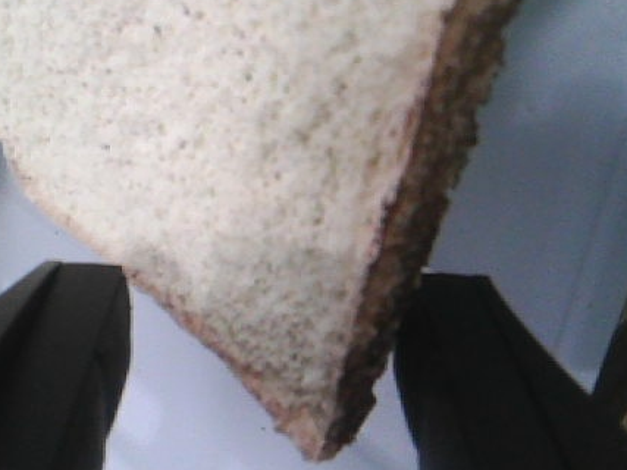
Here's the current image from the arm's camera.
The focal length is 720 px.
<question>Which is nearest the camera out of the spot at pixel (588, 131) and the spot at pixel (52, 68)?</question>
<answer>The spot at pixel (588, 131).</answer>
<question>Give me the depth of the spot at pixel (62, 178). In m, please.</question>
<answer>0.152 meters.</answer>
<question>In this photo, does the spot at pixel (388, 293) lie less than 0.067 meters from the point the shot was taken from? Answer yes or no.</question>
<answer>No.</answer>
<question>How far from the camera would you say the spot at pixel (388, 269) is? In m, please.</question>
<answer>0.103 meters.</answer>
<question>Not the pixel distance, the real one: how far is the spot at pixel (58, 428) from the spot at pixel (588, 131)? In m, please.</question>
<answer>0.092 meters.</answer>
